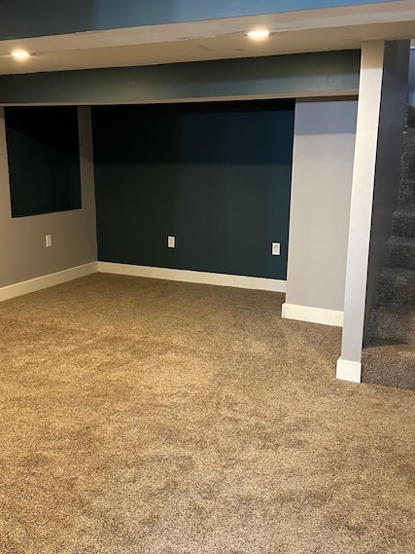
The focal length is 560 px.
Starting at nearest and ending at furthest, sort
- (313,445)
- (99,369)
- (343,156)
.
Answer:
(313,445)
(99,369)
(343,156)

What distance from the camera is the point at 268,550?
6.75 feet

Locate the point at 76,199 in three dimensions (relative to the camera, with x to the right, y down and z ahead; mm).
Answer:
(-1436, -851, 6058)

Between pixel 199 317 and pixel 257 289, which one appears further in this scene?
pixel 257 289

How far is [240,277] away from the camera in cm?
573

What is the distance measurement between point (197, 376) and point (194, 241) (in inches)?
99.4

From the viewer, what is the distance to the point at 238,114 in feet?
17.8

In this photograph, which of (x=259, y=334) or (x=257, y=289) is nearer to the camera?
(x=259, y=334)

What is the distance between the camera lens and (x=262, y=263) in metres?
5.61

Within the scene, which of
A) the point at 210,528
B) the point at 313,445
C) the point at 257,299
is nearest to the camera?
the point at 210,528

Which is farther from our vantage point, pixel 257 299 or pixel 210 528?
pixel 257 299

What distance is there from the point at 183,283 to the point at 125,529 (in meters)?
3.85

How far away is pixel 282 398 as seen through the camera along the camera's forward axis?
3260 mm

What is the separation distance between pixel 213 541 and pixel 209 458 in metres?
0.57

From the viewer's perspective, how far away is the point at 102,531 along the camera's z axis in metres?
2.12

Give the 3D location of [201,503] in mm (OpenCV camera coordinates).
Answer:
(-25, 931, 2308)

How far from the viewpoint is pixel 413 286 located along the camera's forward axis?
3811 mm

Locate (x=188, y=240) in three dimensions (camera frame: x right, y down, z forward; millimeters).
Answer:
(-208, -391, 5903)

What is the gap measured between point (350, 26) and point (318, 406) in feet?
6.42

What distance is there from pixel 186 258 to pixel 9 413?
3.20 metres

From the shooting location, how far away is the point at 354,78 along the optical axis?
3.47 m

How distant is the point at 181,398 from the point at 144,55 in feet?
6.91

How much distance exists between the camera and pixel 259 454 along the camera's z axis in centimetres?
268
